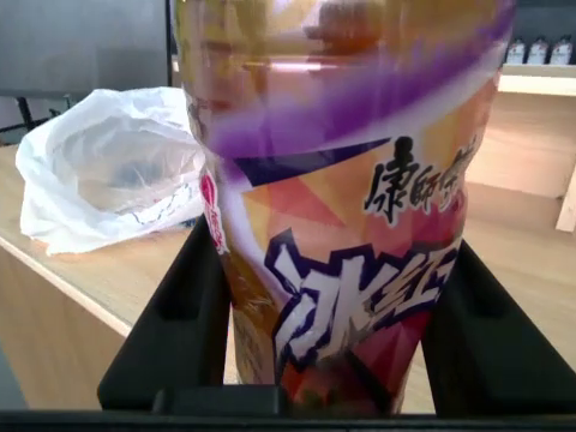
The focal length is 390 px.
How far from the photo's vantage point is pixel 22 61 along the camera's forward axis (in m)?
0.95

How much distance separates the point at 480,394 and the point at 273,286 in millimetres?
42

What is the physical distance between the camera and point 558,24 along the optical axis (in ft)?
5.46

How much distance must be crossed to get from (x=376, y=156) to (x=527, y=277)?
41.4 centimetres

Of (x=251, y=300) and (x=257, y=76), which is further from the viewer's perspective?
(x=251, y=300)

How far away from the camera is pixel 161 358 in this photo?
0.07 metres

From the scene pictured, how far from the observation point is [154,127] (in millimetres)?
672

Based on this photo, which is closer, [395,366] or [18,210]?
[395,366]

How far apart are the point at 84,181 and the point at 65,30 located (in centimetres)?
46.2

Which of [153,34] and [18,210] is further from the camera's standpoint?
[153,34]

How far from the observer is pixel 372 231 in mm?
72

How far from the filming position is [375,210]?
0.230ft

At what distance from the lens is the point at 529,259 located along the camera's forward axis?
0.43 m

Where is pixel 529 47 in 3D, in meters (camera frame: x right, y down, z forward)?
(1.084, -0.755, 1.731)

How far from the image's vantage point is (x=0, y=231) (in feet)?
1.88

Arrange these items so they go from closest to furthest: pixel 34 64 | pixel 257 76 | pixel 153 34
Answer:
pixel 257 76
pixel 153 34
pixel 34 64

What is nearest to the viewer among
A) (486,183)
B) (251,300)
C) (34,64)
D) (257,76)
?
(257,76)

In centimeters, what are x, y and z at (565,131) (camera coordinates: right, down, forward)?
(37.6, -11.4, 52.2)

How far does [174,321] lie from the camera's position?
0.08 meters

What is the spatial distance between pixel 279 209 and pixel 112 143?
0.68 meters

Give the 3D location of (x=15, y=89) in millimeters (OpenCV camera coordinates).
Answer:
(-682, -317, 978)

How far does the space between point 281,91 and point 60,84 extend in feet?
3.48
